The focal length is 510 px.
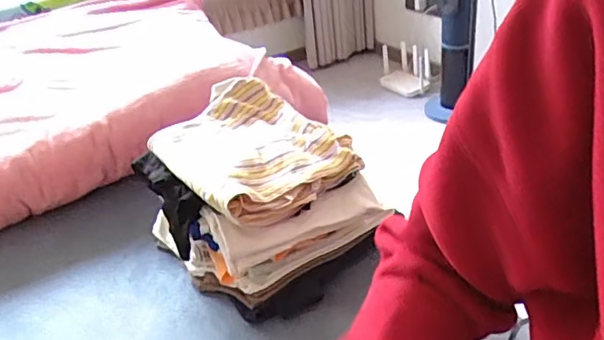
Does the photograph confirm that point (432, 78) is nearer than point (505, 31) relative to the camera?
No

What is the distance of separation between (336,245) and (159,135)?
0.896ft

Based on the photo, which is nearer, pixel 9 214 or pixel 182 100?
pixel 9 214

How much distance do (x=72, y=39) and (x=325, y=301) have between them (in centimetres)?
99.0

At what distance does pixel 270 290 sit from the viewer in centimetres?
60.7

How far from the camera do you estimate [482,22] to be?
6.533 feet

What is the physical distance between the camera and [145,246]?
72.4 cm

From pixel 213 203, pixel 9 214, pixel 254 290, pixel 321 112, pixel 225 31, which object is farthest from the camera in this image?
pixel 225 31

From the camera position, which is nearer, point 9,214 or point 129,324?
point 129,324

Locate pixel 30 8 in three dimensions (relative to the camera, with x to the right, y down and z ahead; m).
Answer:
(-0.964, -0.573, 1.821)

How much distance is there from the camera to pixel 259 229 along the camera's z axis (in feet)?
1.808

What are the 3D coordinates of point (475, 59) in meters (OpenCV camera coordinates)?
(0.662, -0.419, 1.956)

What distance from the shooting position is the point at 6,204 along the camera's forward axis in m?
0.771

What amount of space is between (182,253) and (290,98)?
449 millimetres

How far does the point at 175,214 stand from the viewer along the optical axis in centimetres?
59.1

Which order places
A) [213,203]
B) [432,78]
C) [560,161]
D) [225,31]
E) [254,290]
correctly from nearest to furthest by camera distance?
[560,161]
[213,203]
[254,290]
[432,78]
[225,31]

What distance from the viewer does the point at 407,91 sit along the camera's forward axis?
2225mm

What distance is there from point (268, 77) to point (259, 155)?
44.5 cm

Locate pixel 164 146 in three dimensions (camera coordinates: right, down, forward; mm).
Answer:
(-179, -31, 664)

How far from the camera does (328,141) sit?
2.029ft

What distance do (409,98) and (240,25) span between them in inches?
35.53

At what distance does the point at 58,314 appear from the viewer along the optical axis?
633 mm

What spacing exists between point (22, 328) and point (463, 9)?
180.5 cm
